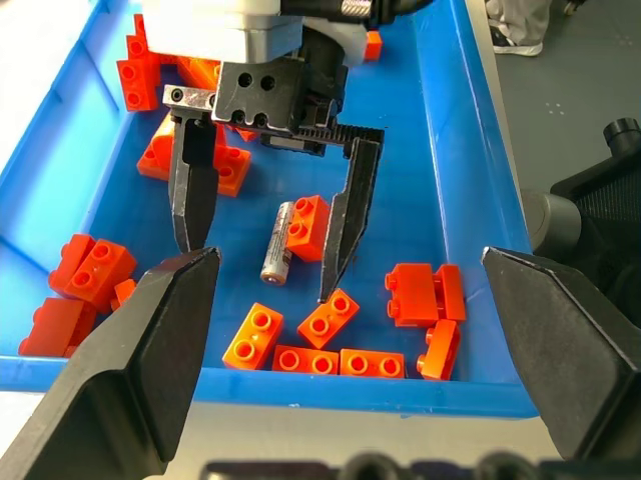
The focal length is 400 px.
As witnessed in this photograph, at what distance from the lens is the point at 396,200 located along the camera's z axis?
236mm

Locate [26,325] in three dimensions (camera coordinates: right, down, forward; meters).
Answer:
(-0.128, 0.036, 0.169)

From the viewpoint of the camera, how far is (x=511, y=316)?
0.089 meters

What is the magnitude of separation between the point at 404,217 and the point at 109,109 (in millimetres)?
185

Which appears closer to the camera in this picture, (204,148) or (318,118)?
(318,118)

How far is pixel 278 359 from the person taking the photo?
177 millimetres

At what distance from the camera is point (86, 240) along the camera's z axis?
0.190m

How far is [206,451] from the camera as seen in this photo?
167 mm

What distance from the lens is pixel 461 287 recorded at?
196 mm

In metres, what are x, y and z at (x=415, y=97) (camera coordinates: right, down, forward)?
(0.066, -0.103, 0.280)

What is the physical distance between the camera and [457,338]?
0.602ft

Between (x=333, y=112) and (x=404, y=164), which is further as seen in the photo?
(x=404, y=164)

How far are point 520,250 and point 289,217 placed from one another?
109 mm

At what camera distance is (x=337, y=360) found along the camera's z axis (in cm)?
17.8

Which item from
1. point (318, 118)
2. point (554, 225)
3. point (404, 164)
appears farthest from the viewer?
point (554, 225)

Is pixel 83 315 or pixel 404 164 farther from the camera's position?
pixel 404 164

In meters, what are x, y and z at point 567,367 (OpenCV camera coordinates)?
(0.043, 0.022, 0.069)

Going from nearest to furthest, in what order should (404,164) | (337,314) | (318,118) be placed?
(318,118) → (337,314) → (404,164)

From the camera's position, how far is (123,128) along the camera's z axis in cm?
24.4

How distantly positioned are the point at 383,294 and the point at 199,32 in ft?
0.473

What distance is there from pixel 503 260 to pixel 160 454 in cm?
8.2

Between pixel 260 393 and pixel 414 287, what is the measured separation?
0.096 metres

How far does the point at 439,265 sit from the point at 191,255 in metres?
0.161
